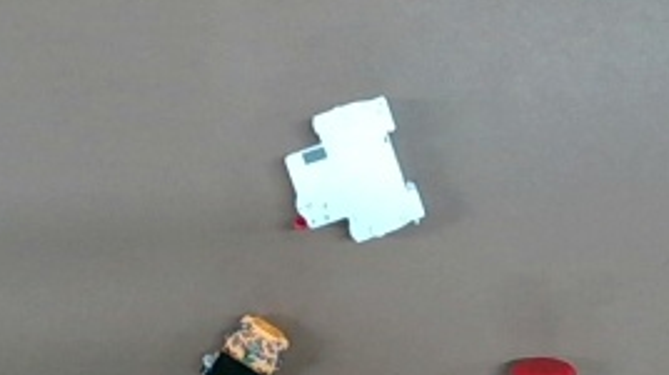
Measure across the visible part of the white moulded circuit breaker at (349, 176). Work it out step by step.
Physical size ≈ 7.7 cm
Endpoints: (327, 110), (370, 238)
Size in pixels = √((370 − 327)² + (238 − 110)²) = 135 px
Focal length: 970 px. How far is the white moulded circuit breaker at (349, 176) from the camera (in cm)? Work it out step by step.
Depth = focal length × physical size / size in pixels = 970 × 7.7 / 135 = 55.3 cm
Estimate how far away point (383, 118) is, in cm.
55.1
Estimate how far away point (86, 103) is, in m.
0.59
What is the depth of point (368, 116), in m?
0.55
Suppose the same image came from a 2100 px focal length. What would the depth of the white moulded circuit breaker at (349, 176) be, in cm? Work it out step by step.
Depth = focal length × physical size / size in pixels = 2100 × 7.7 / 135 = 119.8 cm
